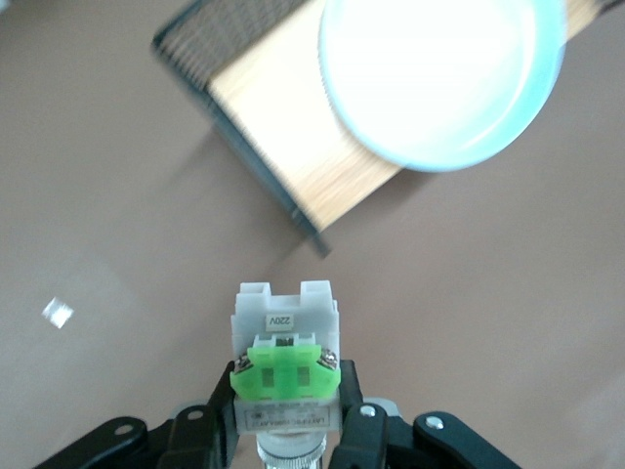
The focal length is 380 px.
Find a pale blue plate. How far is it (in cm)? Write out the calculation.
Position in the image: (435, 82)
Endpoints: (325, 85), (552, 85)
Apparent span = 552 - 325 = 227 px
Physical span ~ 18.1 cm
Distance from the camera = focal length * physical span / apparent span = 380 * 18.1 / 227 = 30.3 cm
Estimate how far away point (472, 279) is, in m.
0.51
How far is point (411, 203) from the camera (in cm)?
48.4
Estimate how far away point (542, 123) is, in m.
0.48
